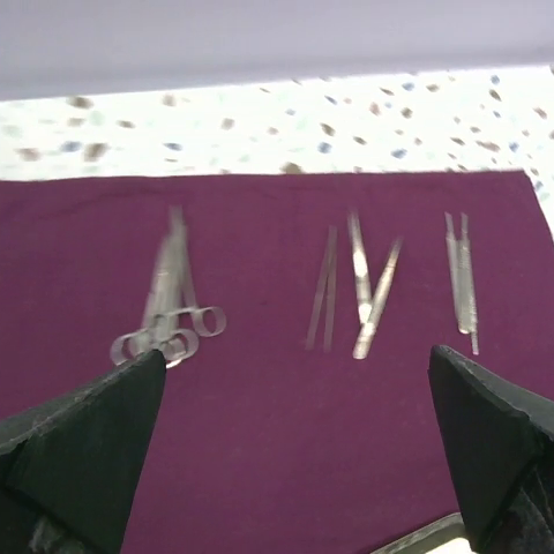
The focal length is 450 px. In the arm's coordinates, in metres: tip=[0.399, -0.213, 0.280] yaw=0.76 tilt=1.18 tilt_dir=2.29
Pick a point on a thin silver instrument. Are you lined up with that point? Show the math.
Thin silver instrument: at (327, 282)
Where the gripper would land if lowered straight down: (276, 408)
Error right in the image ≈ 0.046 m
Error up in the image ≈ 0.124 m
Image right, in the arm's axes = (cos(yaw), sin(yaw)) = (cos(0.76), sin(0.76)) = (0.725, 0.689)
Image up, in the arm's axes = (-sin(yaw), cos(yaw)) = (-0.689, 0.725)
Move = error right × image right + error up × image up = 0.046 × (0.725, 0.689) + 0.124 × (-0.689, 0.725) = (-0.052, 0.122) m
Goal = tip + move = (0.399, -0.213) + (-0.052, 0.122) = (0.347, -0.091) m
Distance to move = √((-0.052)² + 0.122²) = 0.133 m
Lined up (within 0.02 m)? 0.133 ≥ 0.02, so no
